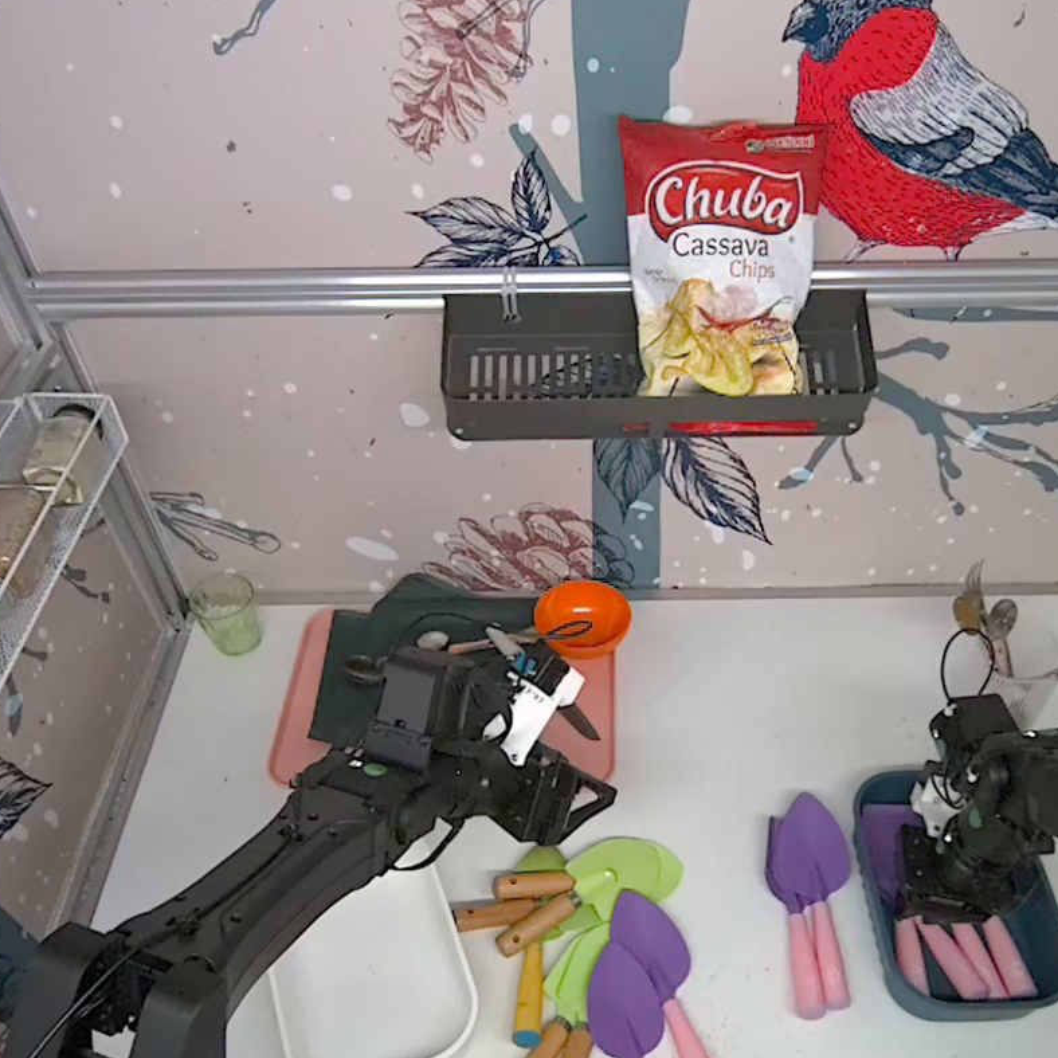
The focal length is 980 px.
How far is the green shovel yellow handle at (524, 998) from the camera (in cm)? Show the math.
Actual span: about 9.5 cm
Endpoints: (524, 948), (524, 1049)
Span in the image = 1049 - 948 = 101 px
Distance = focal length * actual span / span in the image = 980 * 9.5 / 101 = 92.2 cm
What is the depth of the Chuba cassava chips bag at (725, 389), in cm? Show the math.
Actual span: about 14.2 cm
Endpoints: (647, 388), (803, 390)
Span in the image = sqrt((803 - 647)^2 + (390 - 388)^2) = 156 px
Distance = focal length * actual span / span in the image = 980 * 14.2 / 156 = 89.2 cm
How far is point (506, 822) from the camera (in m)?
0.78
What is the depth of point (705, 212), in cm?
82.9
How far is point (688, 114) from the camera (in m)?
0.87
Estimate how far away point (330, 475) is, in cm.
116.1
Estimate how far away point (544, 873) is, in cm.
96.3
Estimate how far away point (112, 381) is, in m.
1.05
